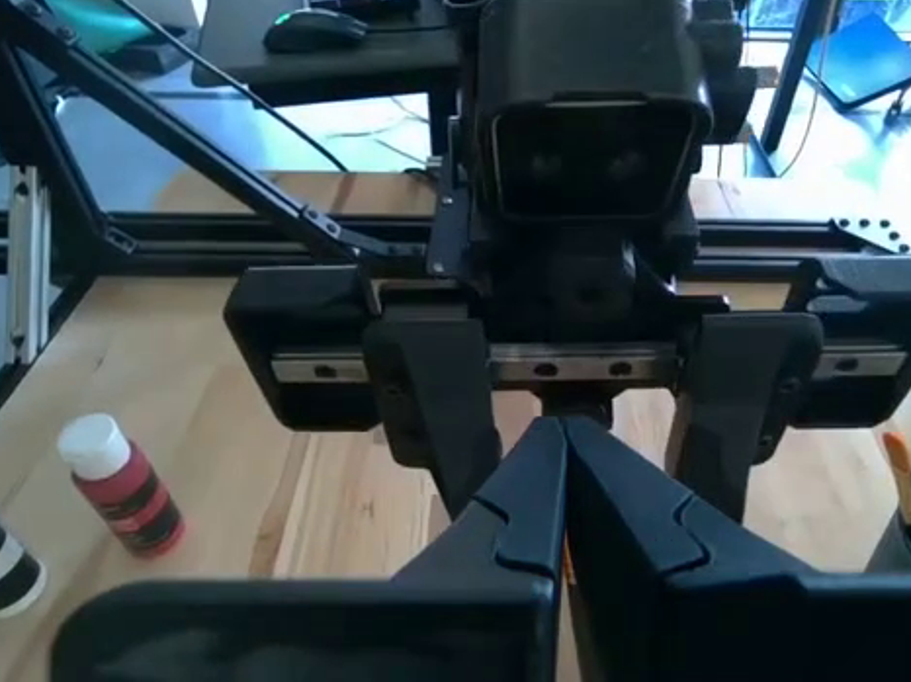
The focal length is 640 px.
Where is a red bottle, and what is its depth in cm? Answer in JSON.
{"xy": [118, 483], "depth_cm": 32.8}
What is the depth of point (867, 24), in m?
2.968
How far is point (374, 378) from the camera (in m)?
0.155
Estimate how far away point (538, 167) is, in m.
0.143
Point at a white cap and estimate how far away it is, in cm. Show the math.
Position in the image: (92, 444)
Opposite edges: (76, 419), (110, 476)
Apparent size = √((110 - 76)² + (476 - 419)²) = 66 px
Actual size ≈ 3.4 cm
Distance from the camera = focal length · actual size / apparent size = 640 · 3.4 / 66 = 33.0 cm
